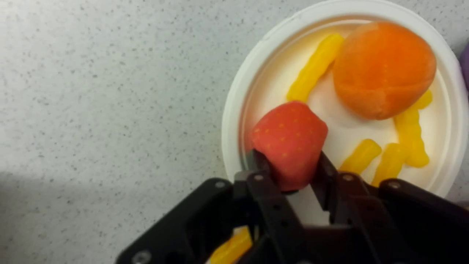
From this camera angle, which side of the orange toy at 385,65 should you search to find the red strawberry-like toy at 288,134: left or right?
Left
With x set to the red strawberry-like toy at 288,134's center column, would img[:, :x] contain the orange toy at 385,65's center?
No
